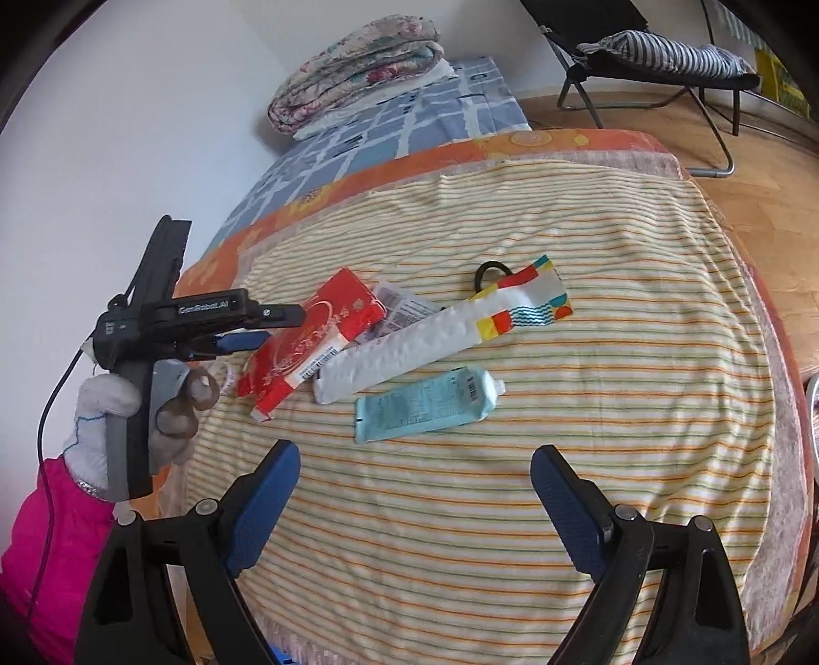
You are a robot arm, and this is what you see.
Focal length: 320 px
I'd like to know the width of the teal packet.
3.4 cm.
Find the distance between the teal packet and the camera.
19.5 cm.
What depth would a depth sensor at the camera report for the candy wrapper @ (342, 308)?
25.9 cm.
